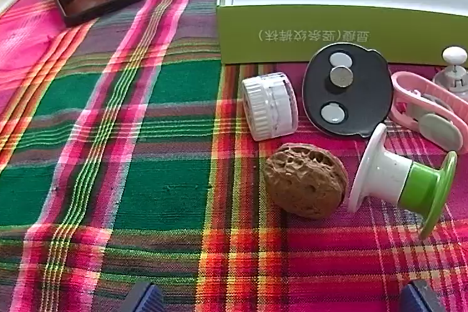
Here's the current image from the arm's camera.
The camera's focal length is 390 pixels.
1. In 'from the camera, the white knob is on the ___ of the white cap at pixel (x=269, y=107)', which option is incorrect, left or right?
left
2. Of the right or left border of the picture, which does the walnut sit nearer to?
right
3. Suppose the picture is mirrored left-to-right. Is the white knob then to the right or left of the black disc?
left
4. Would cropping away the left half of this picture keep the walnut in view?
yes
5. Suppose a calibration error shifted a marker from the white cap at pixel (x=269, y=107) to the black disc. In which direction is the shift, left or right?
right
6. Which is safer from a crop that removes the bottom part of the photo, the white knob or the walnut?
the white knob
